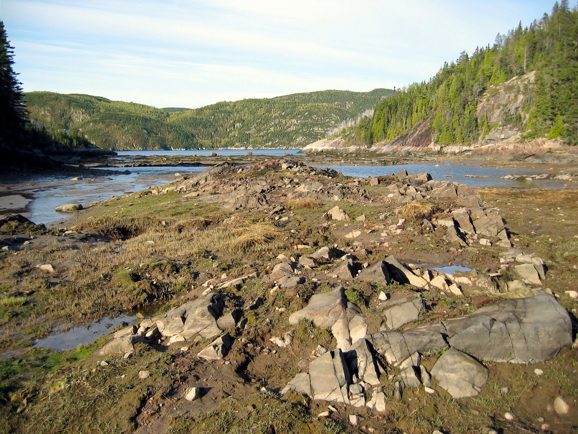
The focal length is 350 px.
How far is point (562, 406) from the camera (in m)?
4.934
